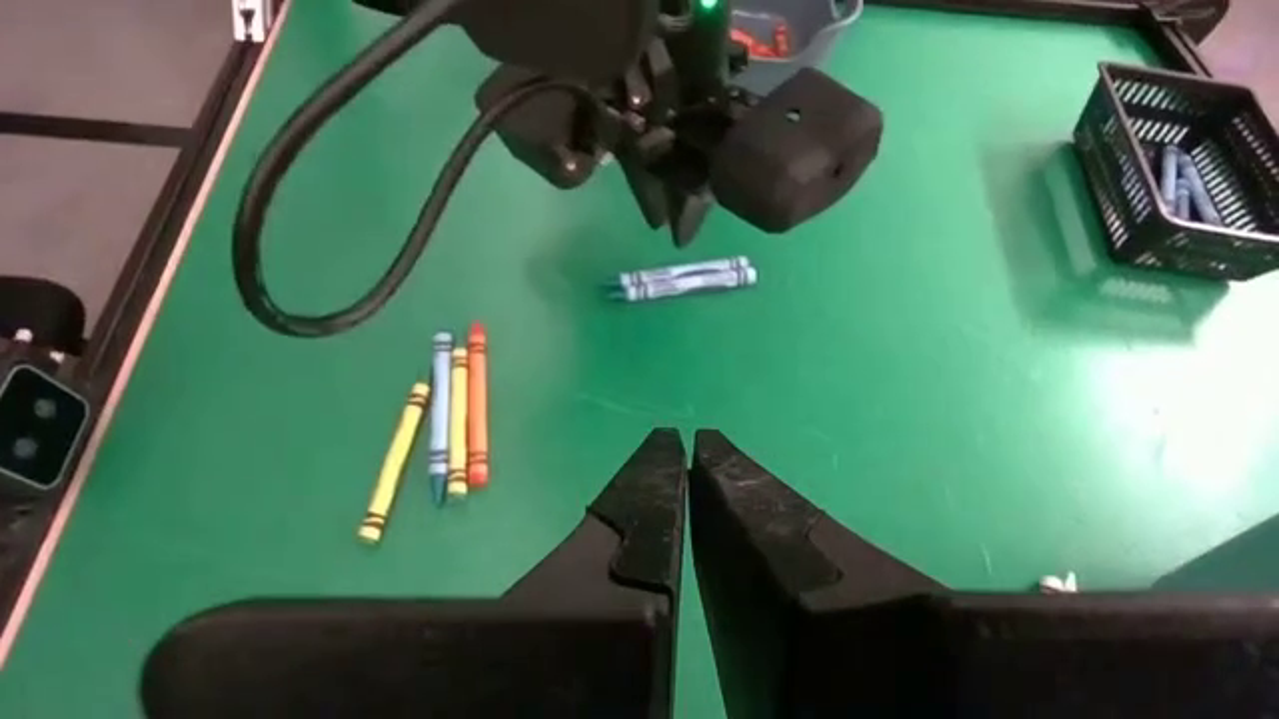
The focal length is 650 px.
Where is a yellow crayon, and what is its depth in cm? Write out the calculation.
Location: (402, 442)
Edge pixels: (366, 542), (421, 383)
Span in the image = √((421 − 366)² + (542 − 383)²) = 168 px
True span ≈ 7.8 cm
Depth = focal length × true span ÷ span in the image = 650 × 7.8 ÷ 168 = 30.2 cm
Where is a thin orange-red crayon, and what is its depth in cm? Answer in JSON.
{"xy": [476, 346], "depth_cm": 33.4}
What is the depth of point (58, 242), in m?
1.208
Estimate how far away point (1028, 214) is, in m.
0.439
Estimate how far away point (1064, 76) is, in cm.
52.8
